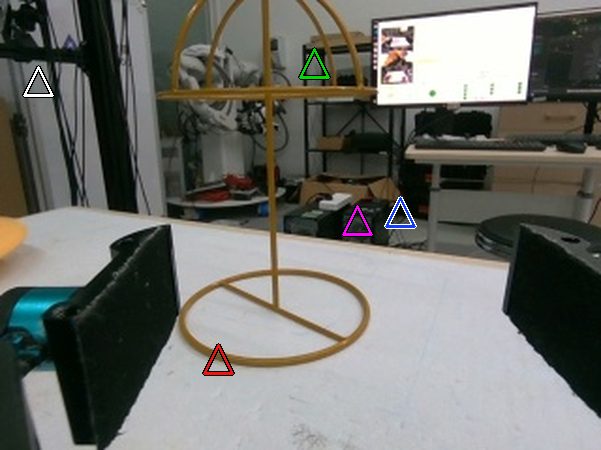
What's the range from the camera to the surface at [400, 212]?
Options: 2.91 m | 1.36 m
2.91 m
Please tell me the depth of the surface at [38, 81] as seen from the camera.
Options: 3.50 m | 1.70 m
1.70 m
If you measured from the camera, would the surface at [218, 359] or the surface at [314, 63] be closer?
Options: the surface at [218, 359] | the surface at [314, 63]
the surface at [218, 359]
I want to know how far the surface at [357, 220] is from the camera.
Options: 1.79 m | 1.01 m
1.79 m
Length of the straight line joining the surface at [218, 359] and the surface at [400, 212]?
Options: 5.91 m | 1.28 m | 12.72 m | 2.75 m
2.75 m
